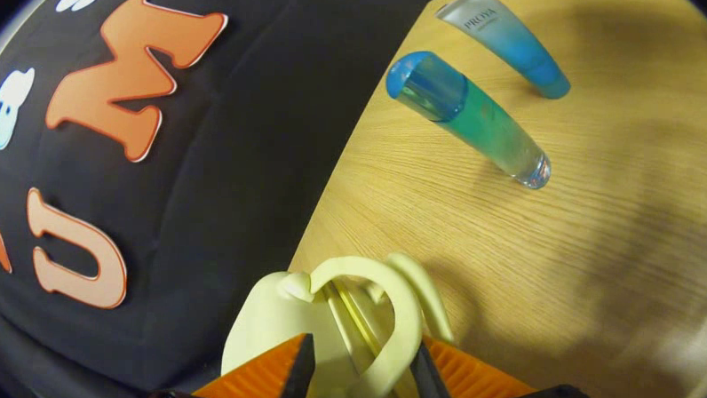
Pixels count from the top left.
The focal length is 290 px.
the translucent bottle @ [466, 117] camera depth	0.147 metres
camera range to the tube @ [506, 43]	0.165 metres
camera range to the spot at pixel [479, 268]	0.226 metres
